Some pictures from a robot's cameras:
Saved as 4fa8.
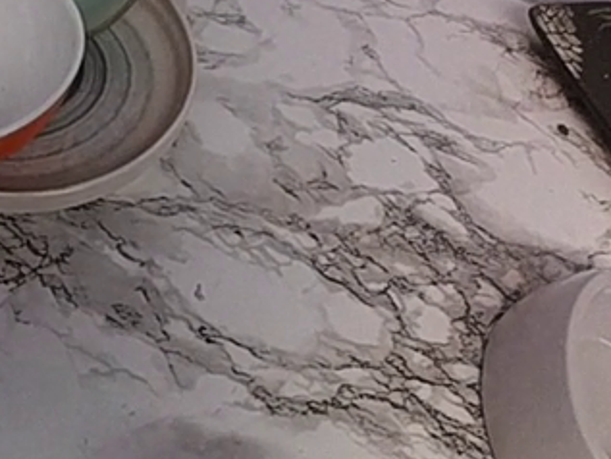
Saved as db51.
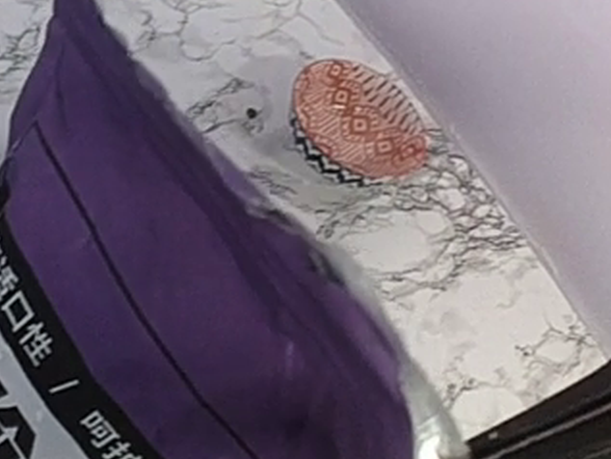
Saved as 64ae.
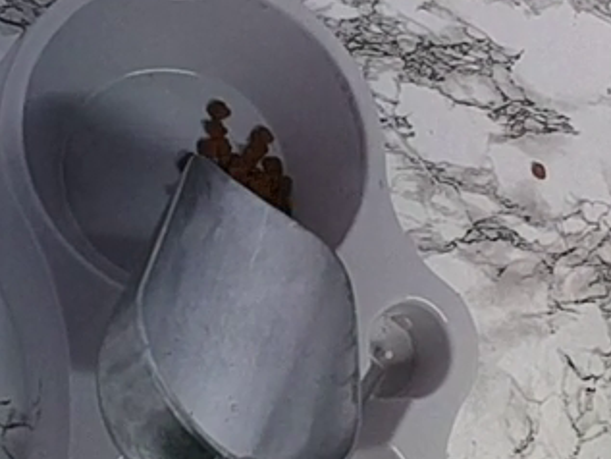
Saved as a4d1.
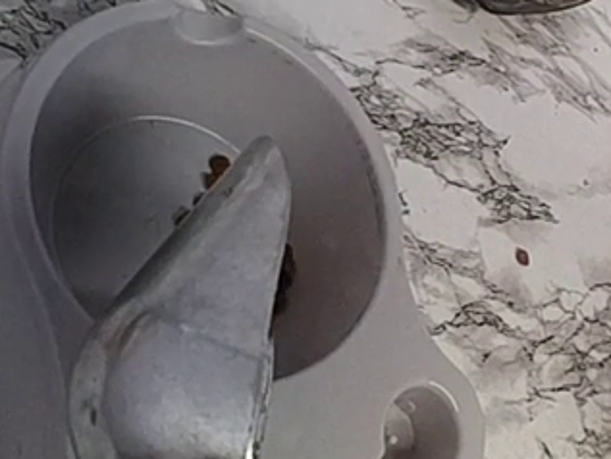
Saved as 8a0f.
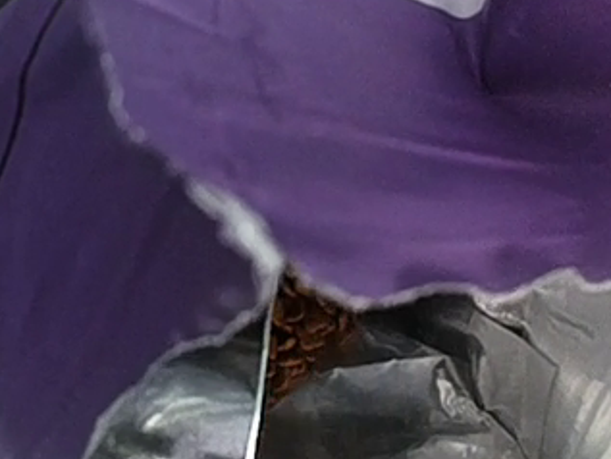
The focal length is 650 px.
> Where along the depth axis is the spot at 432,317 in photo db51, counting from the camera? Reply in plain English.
The estimated depth of the spot at 432,317 in photo db51 from the camera is 0.509 meters.
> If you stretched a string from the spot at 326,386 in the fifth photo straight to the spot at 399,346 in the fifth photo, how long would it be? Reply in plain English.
From the spot at 326,386 in the fifth photo to the spot at 399,346 in the fifth photo it is 0.021 meters.
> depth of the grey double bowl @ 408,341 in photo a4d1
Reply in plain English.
As far as I can tell, the grey double bowl @ 408,341 in photo a4d1 is 0.213 meters from the camera.
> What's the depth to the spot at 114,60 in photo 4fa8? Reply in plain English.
The distance between the lens and the spot at 114,60 in photo 4fa8 is 0.330 meters.
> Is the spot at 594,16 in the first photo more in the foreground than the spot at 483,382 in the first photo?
No.
